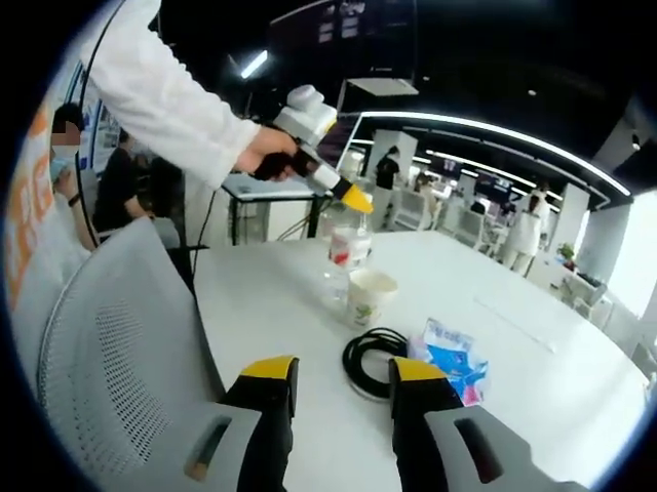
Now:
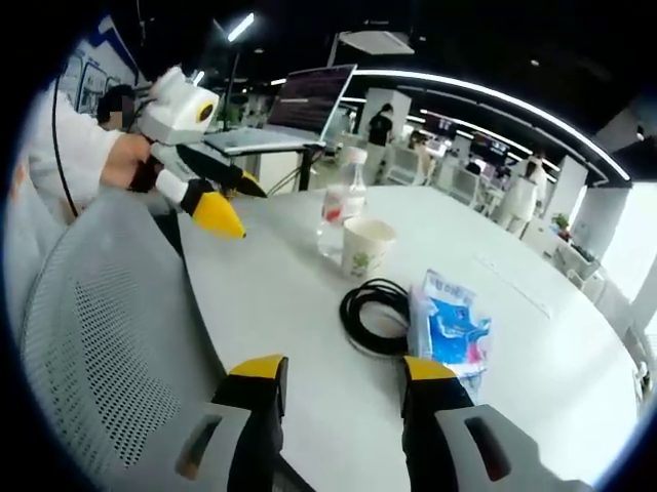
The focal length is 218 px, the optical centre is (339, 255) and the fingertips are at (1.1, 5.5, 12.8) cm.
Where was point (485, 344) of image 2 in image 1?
[482, 385]
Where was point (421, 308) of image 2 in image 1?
[417, 355]
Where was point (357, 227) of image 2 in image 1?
[361, 279]
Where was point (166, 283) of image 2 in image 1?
[179, 317]
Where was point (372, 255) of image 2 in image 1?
[374, 306]
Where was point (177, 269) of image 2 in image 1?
[188, 304]
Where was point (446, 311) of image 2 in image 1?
[443, 357]
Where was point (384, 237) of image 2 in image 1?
[386, 289]
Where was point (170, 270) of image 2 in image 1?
[182, 305]
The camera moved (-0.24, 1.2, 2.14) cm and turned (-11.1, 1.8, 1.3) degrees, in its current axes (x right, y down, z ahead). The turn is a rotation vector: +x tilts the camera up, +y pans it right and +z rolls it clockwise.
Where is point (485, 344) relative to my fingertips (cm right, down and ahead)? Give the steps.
In image 1: (482, 385)
Lens distortion: too large to triangulate
Depth by eye ≈ 23.0 cm
Right of the camera ≈ 20.0 cm
Down from the camera ≈ 12.2 cm
From the fingertips = (right, down, depth) − fingertips = (20.0, 12.2, 23.0) − (1.1, 5.5, 12.8) = (18.9, 6.7, 10.2) cm
Would closing now pinch that exact spot? no
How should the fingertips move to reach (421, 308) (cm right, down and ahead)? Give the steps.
In image 1: (417, 355)
Lens distortion: too large to triangulate
Depth by eye ≈ 19.9 cm
Right of the camera ≈ 8.1 cm
Down from the camera ≈ 5.2 cm
From the fingertips = (right, down, depth) − fingertips = (8.1, 5.2, 19.9) − (1.1, 5.5, 12.8) = (7.0, -0.3, 7.1) cm
Would closing now pinch that exact spot? no
